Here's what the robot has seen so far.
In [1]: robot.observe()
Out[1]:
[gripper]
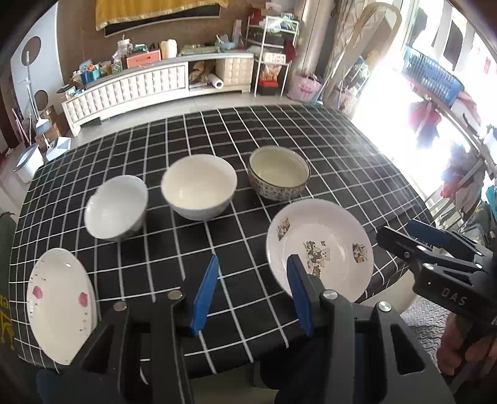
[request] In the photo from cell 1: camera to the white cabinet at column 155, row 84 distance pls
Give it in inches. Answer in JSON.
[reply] {"result_in": 45.5}
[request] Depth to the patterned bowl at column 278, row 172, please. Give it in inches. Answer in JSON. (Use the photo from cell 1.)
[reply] {"result_in": 13.2}
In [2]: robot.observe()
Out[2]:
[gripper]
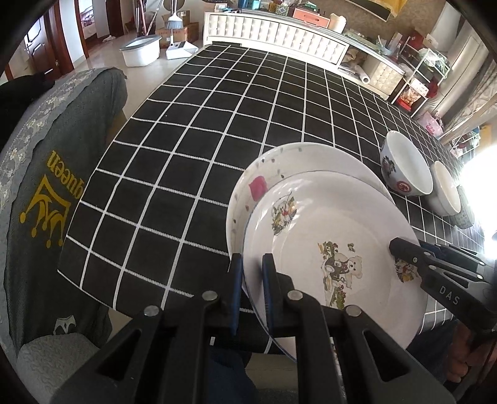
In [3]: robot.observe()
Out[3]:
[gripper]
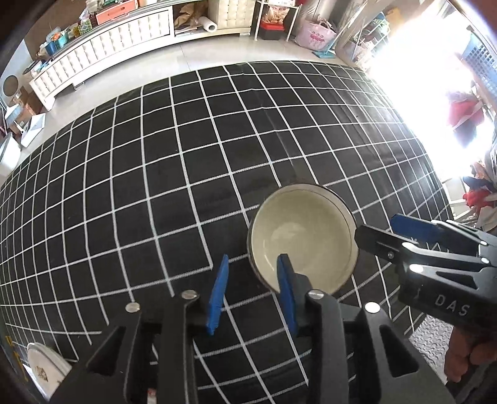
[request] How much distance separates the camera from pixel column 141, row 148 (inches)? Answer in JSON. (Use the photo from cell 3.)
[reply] {"result_in": 8.4}
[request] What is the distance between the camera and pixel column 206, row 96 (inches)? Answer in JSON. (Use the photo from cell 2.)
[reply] {"result_in": 10.0}
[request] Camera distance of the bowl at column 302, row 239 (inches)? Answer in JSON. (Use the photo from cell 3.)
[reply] {"result_in": 7.1}
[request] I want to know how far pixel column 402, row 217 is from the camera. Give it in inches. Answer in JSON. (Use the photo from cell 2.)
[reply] {"result_in": 6.0}
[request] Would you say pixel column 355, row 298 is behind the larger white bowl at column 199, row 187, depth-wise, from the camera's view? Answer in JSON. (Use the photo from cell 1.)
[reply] {"result": false}
